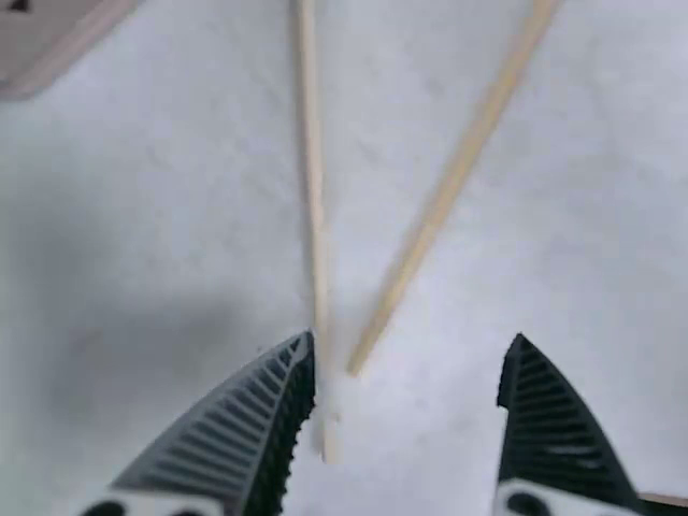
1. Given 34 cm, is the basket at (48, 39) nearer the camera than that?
Yes
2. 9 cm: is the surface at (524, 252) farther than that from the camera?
Yes
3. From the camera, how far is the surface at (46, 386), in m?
0.193 m
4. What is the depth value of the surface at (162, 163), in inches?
6.1 in
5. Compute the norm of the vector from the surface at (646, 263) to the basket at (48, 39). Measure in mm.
198 mm
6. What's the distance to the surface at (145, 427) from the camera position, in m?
0.197 m
